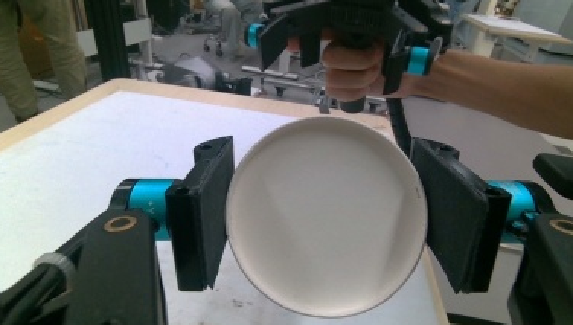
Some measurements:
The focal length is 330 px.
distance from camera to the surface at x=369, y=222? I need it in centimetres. It's roughly 7.7 cm from the lens.
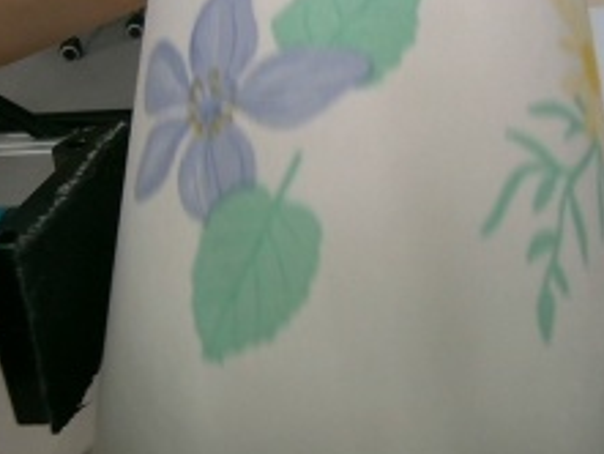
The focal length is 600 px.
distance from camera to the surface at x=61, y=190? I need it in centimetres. It's roughly 8.3 cm from the lens.
